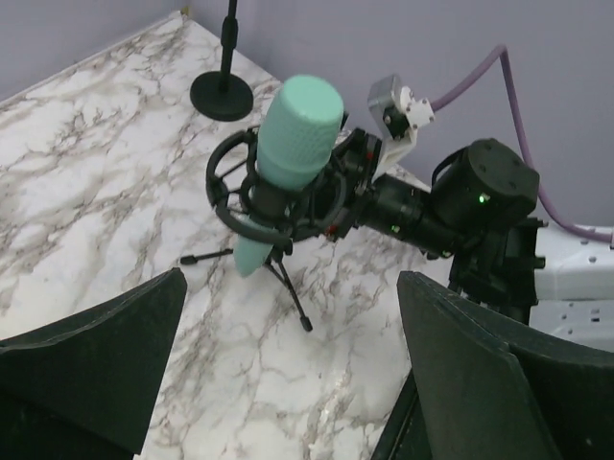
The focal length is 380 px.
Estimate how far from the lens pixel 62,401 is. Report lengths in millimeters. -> Roughly 75mm from the viewpoint.
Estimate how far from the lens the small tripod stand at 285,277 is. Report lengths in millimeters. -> Roughly 512mm from the viewpoint.
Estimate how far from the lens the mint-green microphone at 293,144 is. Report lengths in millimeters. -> Roughly 208mm from the viewpoint.
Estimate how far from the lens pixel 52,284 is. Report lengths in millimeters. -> Roughly 453mm from the viewpoint.
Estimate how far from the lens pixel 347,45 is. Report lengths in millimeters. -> Roughly 651mm from the viewpoint.
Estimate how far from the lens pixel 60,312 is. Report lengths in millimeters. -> Roughly 441mm from the viewpoint.
